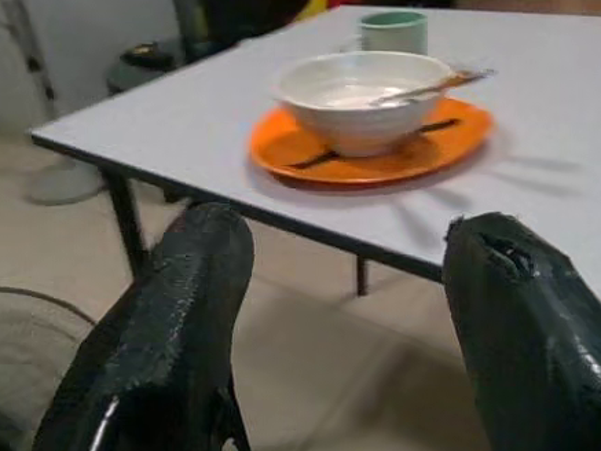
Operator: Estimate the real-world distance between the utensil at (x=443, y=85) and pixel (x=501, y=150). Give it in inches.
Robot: 3.7 inches
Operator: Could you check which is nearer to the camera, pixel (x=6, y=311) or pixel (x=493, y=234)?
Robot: Pixel (x=493, y=234)
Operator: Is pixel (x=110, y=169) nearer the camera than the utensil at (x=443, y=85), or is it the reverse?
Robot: The utensil at (x=443, y=85)
